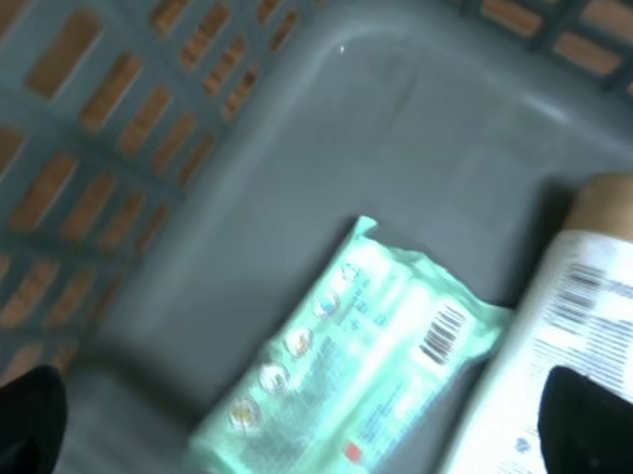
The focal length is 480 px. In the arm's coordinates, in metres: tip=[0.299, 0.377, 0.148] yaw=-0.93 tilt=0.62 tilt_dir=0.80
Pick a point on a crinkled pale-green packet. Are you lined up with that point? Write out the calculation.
Crinkled pale-green packet: pixel (384, 332)
Where the gripper would land, going straight down: (322, 342)
Error right in the picture ≈ 0.026 m
Error up in the picture ≈ 0.005 m
Picture right, in the arm's axes = (cos(yaw), sin(yaw)) = (cos(-0.93), sin(-0.93)) = (0.598, -0.802)
Picture up, in the arm's axes = (-sin(yaw), cos(yaw)) = (0.802, 0.598)
Move = error right × picture right + error up × picture up = 0.026 × (0.598, -0.802) + 0.005 × (0.802, 0.598) = (0.020, -0.018) m
New position = tip + move = (0.299, 0.377) + (0.020, -0.018) = (0.319, 0.359) m
Length of the move = √(0.020² + (-0.018)²) = 0.027 m
Lined up (within 0.02 m)? 0.027 ≥ 0.02, so no
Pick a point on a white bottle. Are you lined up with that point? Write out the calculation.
White bottle: pixel (617, 286)
Where the gripper would land, going straight down: (322, 342)
Error right in the picture ≈ 0.107 m
Error up in the picture ≈ 0.024 m
Picture right, in the arm's axes = (cos(yaw), sin(yaw)) = (cos(-0.93), sin(-0.93)) = (0.598, -0.802)
Picture up, in the arm's axes = (-sin(yaw), cos(yaw)) = (0.802, 0.598)
Move = error right × picture right + error up × picture up = 0.107 × (0.598, -0.802) + 0.024 × (0.802, 0.598) = (0.083, -0.071) m
New position = tip + move = (0.299, 0.377) + (0.083, -0.071) = (0.382, 0.306) m
Length of the move = √(0.083² + (-0.071)²) = 0.109 m
Lined up (within 0.02 m)? 0.109 ≥ 0.02, so no
